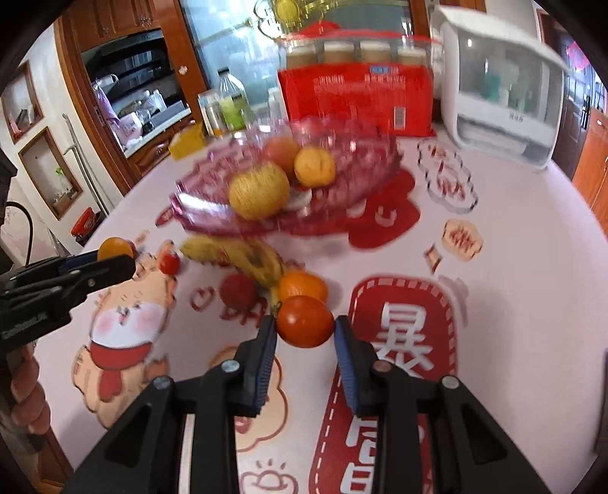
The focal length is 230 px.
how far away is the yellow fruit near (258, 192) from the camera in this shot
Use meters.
The yellow fruit near (258, 192) sits 0.233 meters from the camera.
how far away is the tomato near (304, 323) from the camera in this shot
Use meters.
The tomato near (304, 323) sits 0.112 meters from the camera.
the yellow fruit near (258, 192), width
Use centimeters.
From the image, the width of the yellow fruit near (258, 192) is estimated at 7.1 centimeters.
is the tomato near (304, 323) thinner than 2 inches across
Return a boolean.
true
